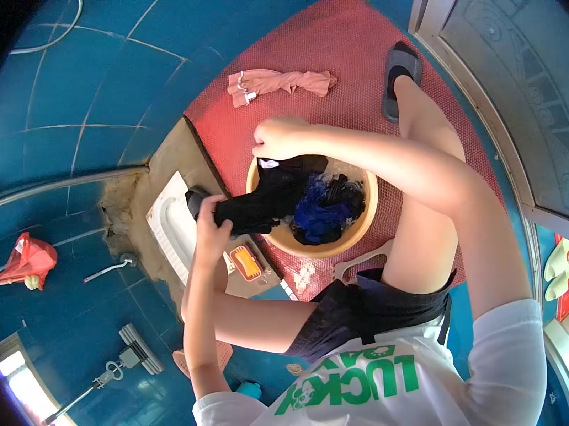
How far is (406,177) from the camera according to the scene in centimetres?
21.0

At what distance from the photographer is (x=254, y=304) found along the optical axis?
457 millimetres

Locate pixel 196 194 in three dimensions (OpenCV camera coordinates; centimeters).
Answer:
(-32.6, -6.9, 76.5)

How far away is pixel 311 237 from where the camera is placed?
25.31 inches

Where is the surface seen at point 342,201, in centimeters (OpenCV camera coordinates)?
(16.5, -3.4, 60.8)

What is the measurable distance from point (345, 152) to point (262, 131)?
0.413 feet

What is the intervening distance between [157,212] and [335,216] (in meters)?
0.853

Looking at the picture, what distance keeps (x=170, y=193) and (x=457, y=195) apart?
3.385ft

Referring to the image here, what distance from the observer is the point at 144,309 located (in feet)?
3.137

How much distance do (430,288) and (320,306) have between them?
240 mm

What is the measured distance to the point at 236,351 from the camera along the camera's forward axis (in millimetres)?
1001

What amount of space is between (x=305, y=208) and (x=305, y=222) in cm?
4.1

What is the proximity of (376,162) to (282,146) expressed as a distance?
0.125m

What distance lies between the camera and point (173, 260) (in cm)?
96.3

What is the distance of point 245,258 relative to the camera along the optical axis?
79.3cm

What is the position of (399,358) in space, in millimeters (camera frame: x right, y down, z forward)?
(121, 157, 171)

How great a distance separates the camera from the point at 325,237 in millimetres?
634

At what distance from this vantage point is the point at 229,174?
31.94 inches
